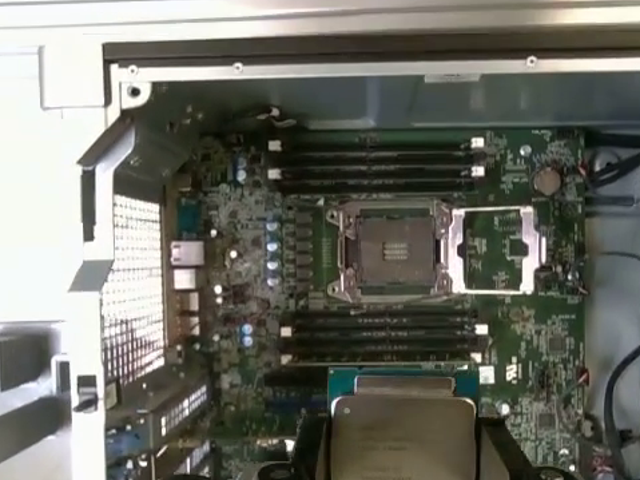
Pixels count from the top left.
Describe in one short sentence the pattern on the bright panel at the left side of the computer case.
It has a grid-like pattern of many small openings.
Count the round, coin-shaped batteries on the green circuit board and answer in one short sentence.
There is one coin-shaped battery on the board.
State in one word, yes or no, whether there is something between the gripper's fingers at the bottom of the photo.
Yes
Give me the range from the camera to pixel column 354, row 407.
I'd estimate 6.1 inches.
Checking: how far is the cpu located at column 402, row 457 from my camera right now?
It's about 6.0 inches away.
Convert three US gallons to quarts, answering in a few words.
12 US quarts
